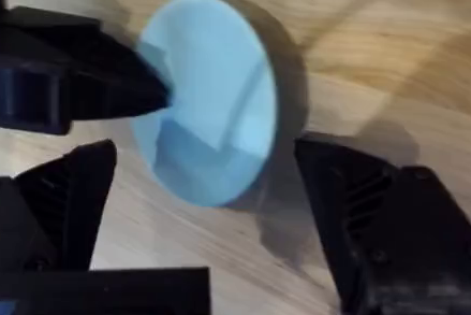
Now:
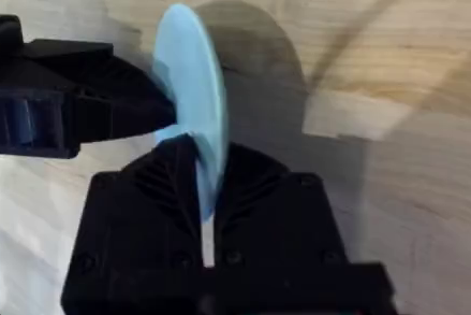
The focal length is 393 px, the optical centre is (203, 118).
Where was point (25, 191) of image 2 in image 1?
out of view
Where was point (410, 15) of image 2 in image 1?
[389, 5]
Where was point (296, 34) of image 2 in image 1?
[280, 16]
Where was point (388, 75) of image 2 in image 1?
[364, 61]
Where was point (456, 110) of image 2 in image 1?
[423, 96]
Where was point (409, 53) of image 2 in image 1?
[385, 40]
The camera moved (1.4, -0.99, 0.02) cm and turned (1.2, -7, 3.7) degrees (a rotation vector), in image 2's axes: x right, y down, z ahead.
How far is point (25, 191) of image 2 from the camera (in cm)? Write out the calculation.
Match in image 1: out of view, so can't triangulate
Depth ≈ 38.6 cm
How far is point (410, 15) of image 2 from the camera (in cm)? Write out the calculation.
Match in image 1: (389, 5)
Lens distortion: small
Corrected for the turn = (389, 5) rotated by (-1.2, 7, -3.7) degrees = (442, -8)
Disparity in x = 442 - 410 = 32 px
Pixels from centre = 442 - 203 = 239 px
Depth = (focal length * move right - pixels from centre * move ahead) / disparity = (393 * 1.4 - 239 * 0.02) / 32 = (550.2 - 4.78) / 32 = 545.42 / 32 = 17.0 cm
